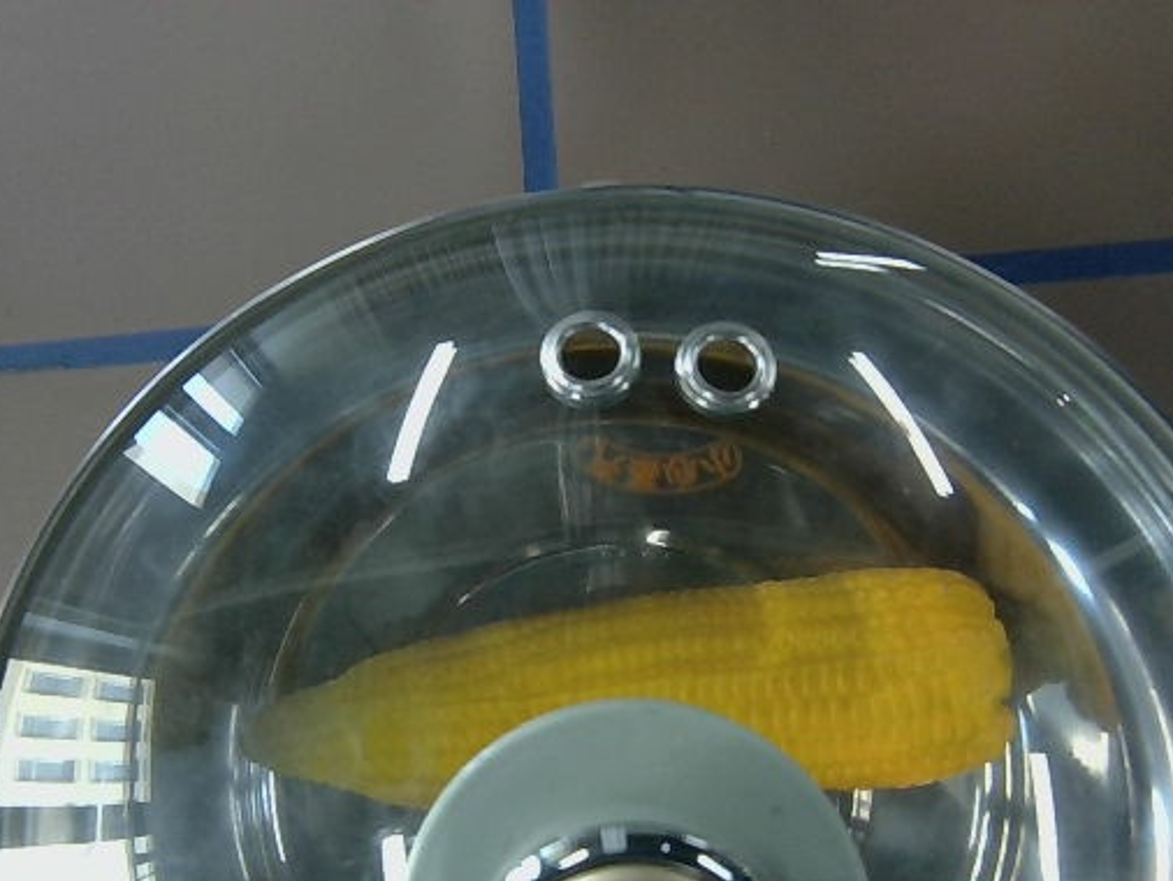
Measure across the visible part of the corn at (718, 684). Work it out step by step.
Actual size ≈ 16.7 cm
Endpoints: (272, 704), (1009, 672)
Size in pixels = √((1009 − 272)² + (704 − 672)²) = 738 px
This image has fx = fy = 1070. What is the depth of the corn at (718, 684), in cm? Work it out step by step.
Depth = focal length × actual size ÷ size in pixels = 1070 × 16.7 ÷ 738 = 24.2 cm
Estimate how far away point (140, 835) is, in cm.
22.2
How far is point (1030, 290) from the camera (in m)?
0.319
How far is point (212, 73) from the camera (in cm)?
33.9
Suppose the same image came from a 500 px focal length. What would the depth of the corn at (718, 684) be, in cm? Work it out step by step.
Depth = focal length × actual size ÷ size in pixels = 500 × 16.7 ÷ 738 = 11.3 cm
